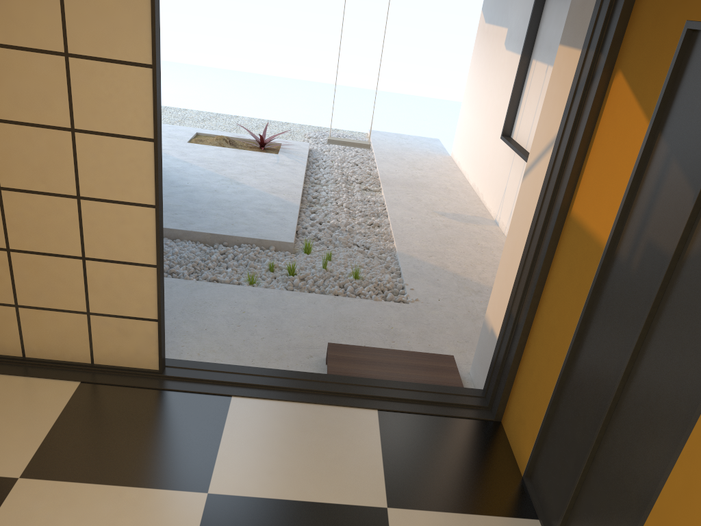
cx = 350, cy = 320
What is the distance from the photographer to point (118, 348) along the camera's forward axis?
2.71 meters

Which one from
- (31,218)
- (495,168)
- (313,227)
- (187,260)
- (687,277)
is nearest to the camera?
(687,277)

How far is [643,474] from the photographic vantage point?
1.70m

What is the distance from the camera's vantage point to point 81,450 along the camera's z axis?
2.30 m

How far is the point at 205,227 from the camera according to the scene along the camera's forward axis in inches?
182

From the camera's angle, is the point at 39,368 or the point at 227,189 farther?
the point at 227,189

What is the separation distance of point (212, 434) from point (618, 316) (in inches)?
62.9

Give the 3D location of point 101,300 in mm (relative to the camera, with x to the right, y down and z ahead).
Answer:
(-1067, -85, 2591)

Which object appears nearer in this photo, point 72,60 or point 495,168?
point 72,60

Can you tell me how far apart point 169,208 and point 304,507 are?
3.37 meters

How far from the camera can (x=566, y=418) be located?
221 centimetres

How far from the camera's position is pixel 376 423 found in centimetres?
269

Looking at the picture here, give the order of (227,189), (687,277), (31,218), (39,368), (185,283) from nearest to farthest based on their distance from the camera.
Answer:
(687,277)
(31,218)
(39,368)
(185,283)
(227,189)

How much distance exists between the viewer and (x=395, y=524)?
219cm

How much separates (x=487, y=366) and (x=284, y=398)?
42.3 inches

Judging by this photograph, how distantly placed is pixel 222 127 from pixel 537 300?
662 cm

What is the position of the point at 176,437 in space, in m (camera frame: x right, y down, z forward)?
(-0.70, 0.47, 2.43)

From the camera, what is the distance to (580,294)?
2.16 meters

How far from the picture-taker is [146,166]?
2.32 meters

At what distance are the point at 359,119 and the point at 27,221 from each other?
38.7 feet

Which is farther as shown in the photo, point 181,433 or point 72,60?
point 181,433

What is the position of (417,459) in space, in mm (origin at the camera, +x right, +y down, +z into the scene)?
(280, 580, 2511)

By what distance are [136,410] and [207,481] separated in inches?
20.5
